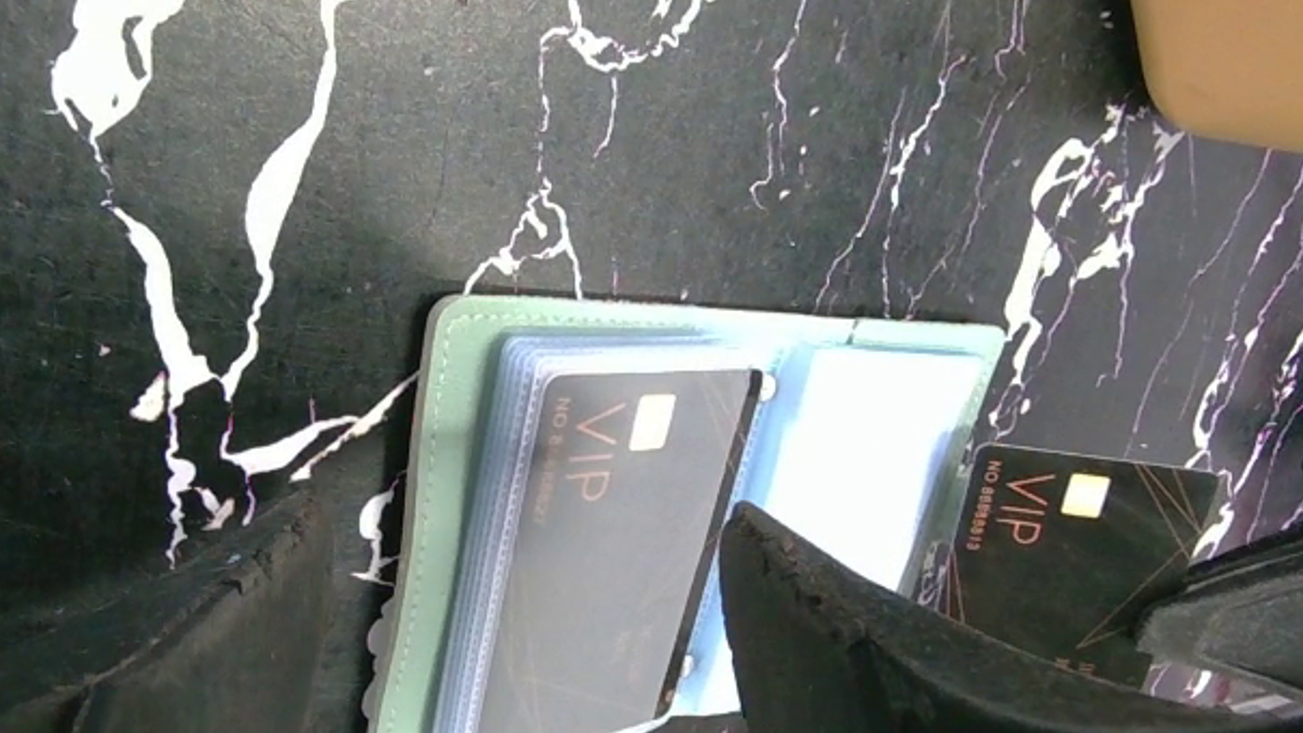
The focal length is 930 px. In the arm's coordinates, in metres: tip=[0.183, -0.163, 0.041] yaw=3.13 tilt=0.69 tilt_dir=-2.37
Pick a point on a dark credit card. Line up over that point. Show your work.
Dark credit card: at (638, 434)
Going straight down, the gripper lands at: (470, 469)
Gap right in the picture ≈ 0.032 m
Gap up in the picture ≈ 0.001 m
Picture right, in the arm's axes = (cos(yaw), sin(yaw)) = (cos(3.13), sin(3.13)) = (-1.000, 0.012)
Picture up, in the arm's axes = (-sin(yaw), cos(yaw)) = (-0.012, -1.000)
Move = gap right × picture right + gap up × picture up = 0.032 × (-1.000, 0.012) + 0.001 × (-0.012, -1.000) = (-0.032, -0.001) m
New position = tip + move = (0.183, -0.163) + (-0.032, -0.001) = (0.151, -0.164) m
Length of the move = √((-0.032)² + (-0.001)²) = 0.032 m
Lined up already (within 0.02 m)? 0.032 ≥ 0.02, so no
